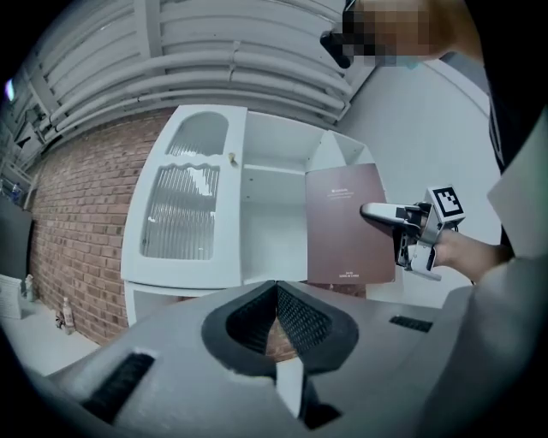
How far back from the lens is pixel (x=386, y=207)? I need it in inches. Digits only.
6.9
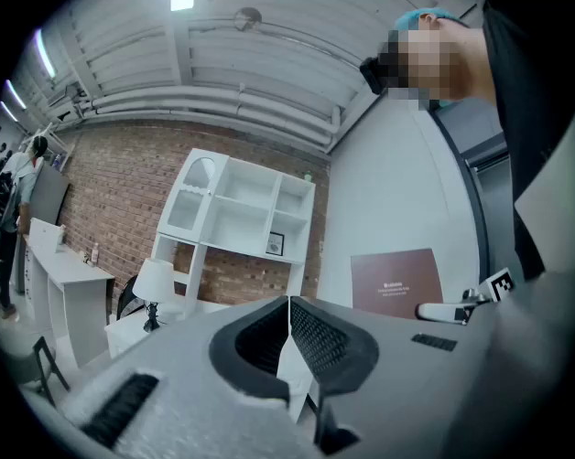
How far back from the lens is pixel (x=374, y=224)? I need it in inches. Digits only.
32.7
